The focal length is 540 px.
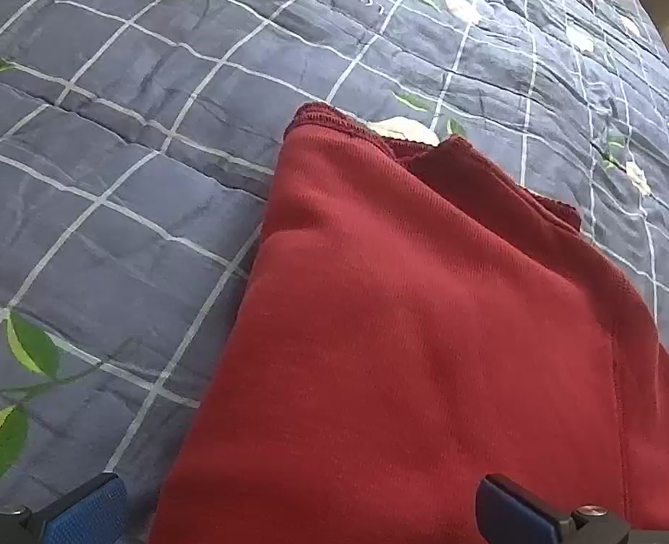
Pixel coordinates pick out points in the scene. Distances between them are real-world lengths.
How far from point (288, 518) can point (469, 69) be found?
0.383 metres

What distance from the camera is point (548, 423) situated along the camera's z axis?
7.30 inches

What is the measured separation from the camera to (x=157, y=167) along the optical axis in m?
0.244

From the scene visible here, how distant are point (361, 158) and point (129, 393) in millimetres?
135

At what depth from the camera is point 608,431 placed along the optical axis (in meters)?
0.197

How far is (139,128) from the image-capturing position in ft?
0.828

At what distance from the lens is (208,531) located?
0.124 meters

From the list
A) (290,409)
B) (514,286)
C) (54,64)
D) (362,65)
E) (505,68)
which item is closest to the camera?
(290,409)

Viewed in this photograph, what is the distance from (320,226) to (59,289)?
0.337 feet

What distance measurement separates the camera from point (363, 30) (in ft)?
1.262

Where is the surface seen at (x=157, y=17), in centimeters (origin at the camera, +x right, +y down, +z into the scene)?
(-10.6, -16.2, 30.0)

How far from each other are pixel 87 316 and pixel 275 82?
181 mm

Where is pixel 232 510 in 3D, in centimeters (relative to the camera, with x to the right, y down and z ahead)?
(-2.6, 6.1, 12.9)

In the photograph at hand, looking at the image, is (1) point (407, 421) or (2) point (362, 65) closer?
(1) point (407, 421)

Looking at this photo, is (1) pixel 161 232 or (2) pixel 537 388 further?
(1) pixel 161 232

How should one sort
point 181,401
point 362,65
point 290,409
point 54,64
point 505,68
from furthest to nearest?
point 505,68 → point 362,65 → point 54,64 → point 181,401 → point 290,409

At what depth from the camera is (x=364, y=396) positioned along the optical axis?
0.160 metres

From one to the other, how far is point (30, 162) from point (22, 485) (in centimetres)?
14.3

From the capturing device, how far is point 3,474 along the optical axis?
0.484ft

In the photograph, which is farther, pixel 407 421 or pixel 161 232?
pixel 161 232

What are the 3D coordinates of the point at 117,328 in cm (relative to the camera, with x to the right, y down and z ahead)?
(-8.1, 2.0, 19.2)

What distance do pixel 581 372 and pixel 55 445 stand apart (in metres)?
0.206

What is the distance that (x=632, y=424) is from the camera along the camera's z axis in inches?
8.27
